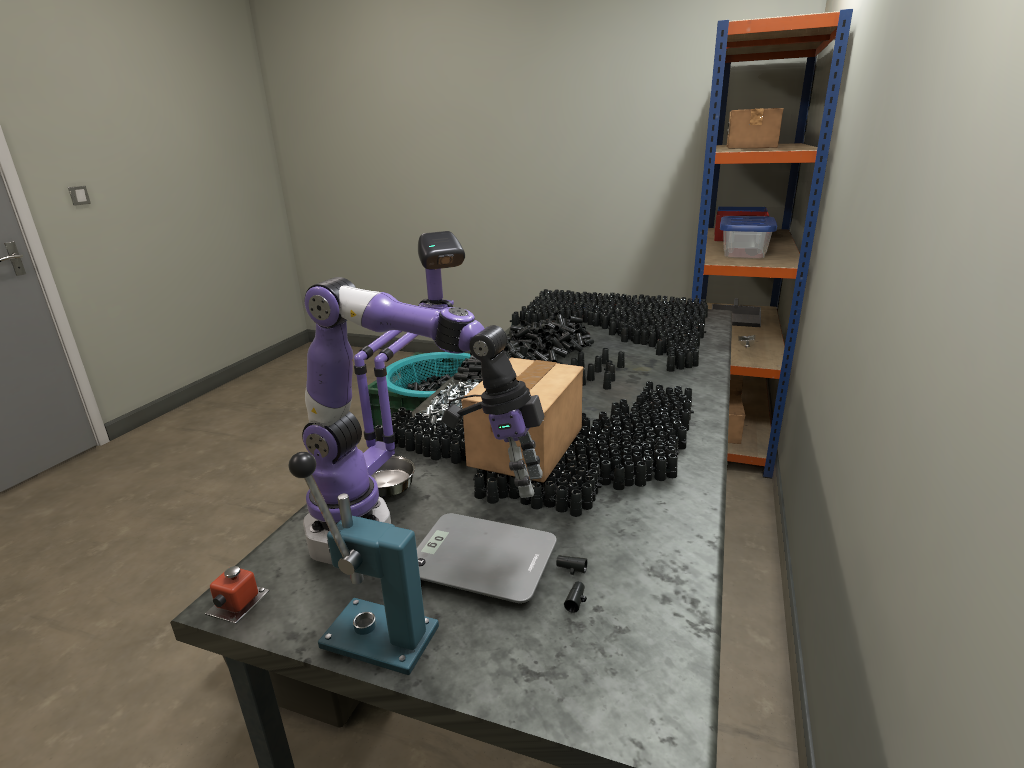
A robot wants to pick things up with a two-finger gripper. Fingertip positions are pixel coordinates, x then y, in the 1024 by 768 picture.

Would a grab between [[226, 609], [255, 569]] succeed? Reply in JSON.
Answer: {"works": true}

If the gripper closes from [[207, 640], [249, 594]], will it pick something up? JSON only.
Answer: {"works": false, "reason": "finger_hits_object"}

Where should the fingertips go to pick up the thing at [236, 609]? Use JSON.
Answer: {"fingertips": [[203, 596], [259, 575]]}

